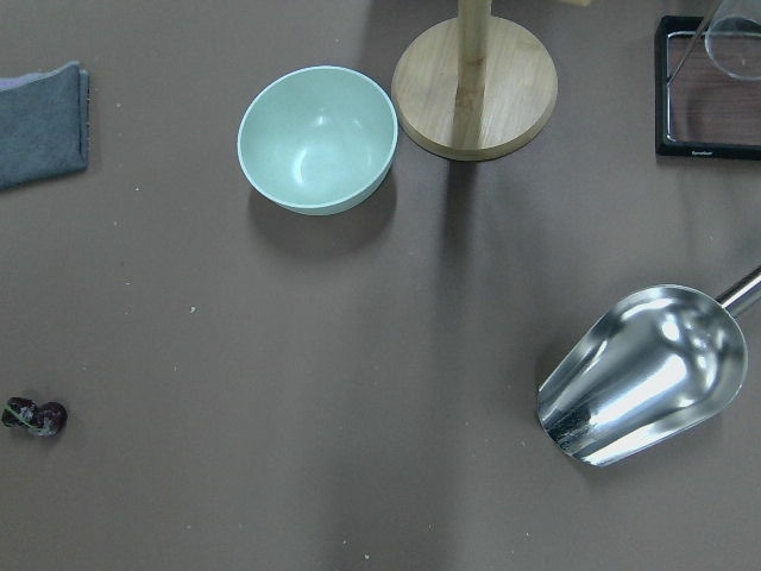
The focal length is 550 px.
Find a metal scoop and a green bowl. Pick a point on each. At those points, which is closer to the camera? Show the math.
Metal scoop: pixel (661, 362), depth ~ 40.2 cm
Green bowl: pixel (318, 131), depth ~ 50.4 cm
Comparison: 40.2 < 50.4
Closer to the camera: metal scoop
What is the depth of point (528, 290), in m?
0.452
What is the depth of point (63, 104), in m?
0.554
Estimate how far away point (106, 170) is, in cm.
53.6
